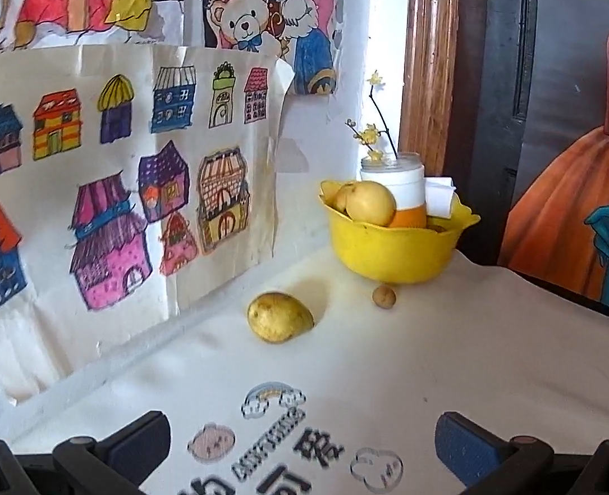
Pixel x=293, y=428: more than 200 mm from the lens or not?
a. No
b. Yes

b.

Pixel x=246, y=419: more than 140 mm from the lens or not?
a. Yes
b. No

a.

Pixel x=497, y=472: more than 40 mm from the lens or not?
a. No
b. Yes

b.

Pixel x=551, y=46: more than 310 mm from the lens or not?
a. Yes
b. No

a.

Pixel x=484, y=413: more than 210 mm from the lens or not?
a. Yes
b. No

a.

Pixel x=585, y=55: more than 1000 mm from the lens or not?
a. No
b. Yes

a.

